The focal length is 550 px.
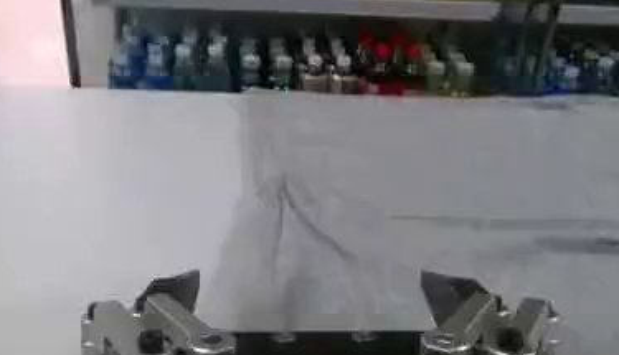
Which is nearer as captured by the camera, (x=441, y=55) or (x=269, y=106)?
(x=269, y=106)

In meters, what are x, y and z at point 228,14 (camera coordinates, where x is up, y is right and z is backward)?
(0.413, -0.205, -1.347)

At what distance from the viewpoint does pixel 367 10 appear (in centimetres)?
116.5

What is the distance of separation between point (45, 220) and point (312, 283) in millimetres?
151

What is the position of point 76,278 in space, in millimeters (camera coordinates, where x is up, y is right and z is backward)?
(-48, -111, -257)

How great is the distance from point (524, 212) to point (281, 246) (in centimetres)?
15.6

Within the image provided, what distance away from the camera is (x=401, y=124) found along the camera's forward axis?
0.436 metres

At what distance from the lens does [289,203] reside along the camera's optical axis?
32.9 cm

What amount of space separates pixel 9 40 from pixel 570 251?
189.9 centimetres

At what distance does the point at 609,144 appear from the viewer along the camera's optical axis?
1.445ft

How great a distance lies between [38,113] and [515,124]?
0.382 metres

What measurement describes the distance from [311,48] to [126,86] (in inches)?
17.26

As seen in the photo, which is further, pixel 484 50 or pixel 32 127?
pixel 484 50

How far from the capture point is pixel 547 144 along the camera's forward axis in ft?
1.414

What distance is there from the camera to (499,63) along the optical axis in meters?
1.242

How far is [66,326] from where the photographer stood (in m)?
0.231

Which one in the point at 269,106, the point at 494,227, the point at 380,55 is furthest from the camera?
the point at 380,55

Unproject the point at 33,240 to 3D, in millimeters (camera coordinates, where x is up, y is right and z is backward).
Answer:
(-32, -144, -277)

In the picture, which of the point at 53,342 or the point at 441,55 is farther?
the point at 441,55

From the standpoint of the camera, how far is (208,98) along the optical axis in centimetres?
45.5

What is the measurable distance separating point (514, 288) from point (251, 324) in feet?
0.439

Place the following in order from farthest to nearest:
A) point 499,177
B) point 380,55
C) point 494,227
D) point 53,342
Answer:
1. point 380,55
2. point 499,177
3. point 494,227
4. point 53,342

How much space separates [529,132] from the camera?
0.447 metres
